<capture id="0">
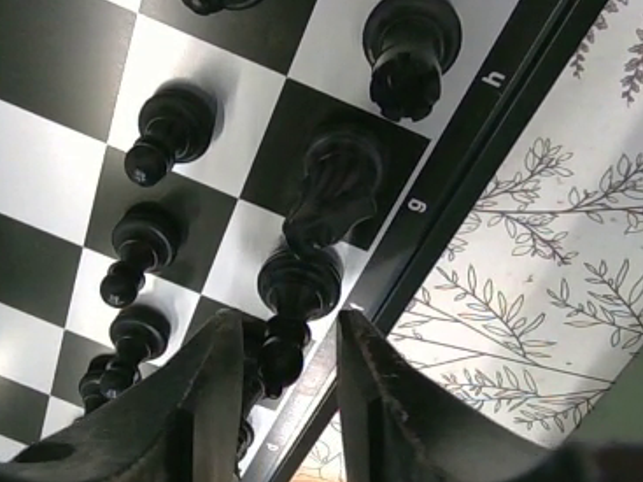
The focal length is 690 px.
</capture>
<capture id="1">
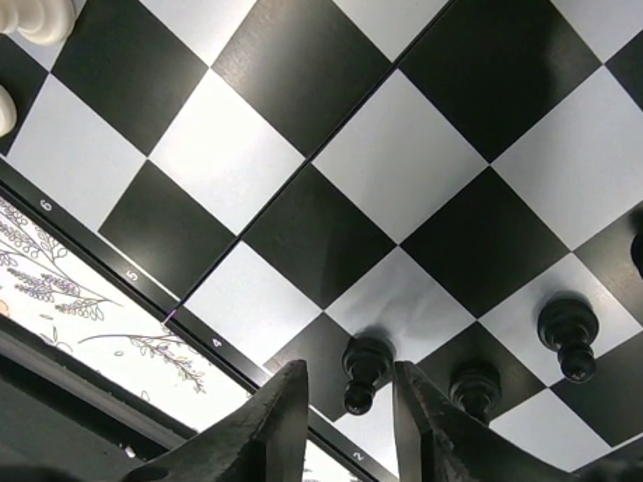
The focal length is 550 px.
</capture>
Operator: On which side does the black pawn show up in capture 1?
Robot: Right
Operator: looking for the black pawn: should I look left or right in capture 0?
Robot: Left
